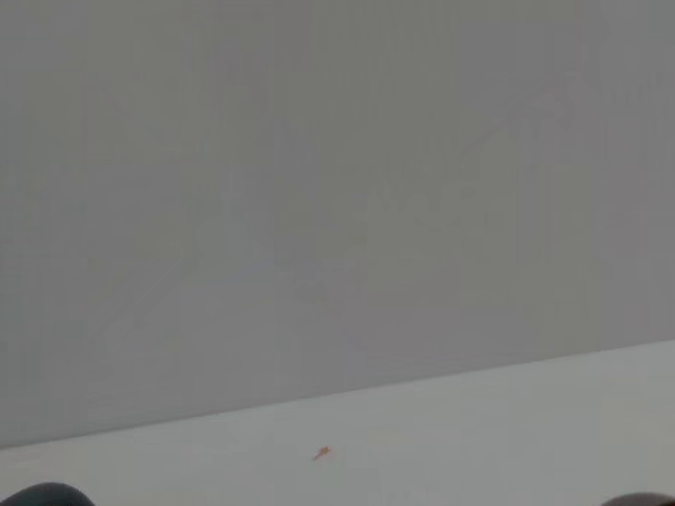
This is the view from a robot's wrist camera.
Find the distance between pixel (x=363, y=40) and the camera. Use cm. 49.0
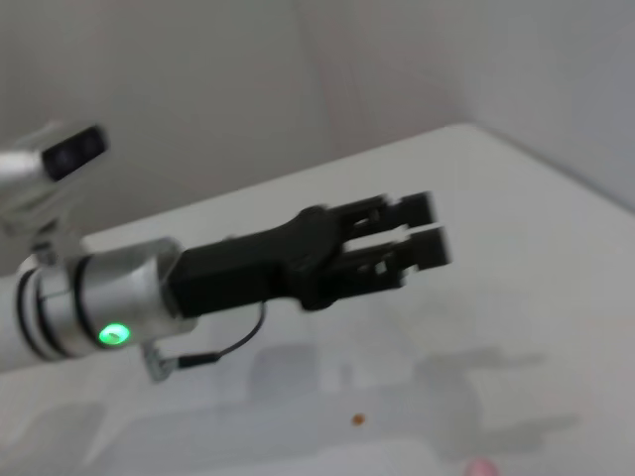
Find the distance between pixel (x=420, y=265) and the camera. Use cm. 30.4
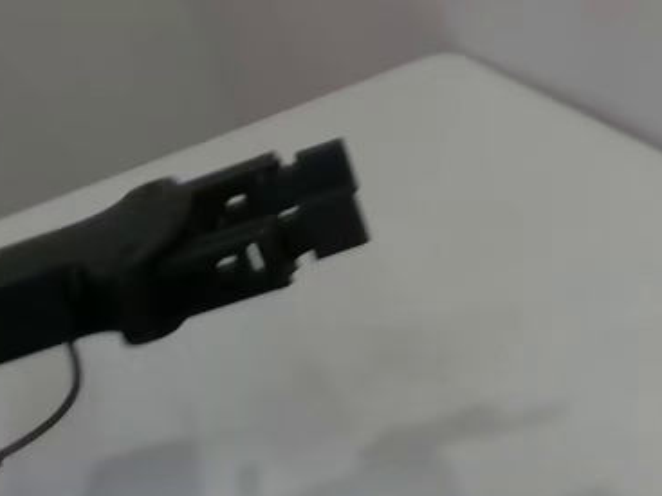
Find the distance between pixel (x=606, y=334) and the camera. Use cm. 48.9
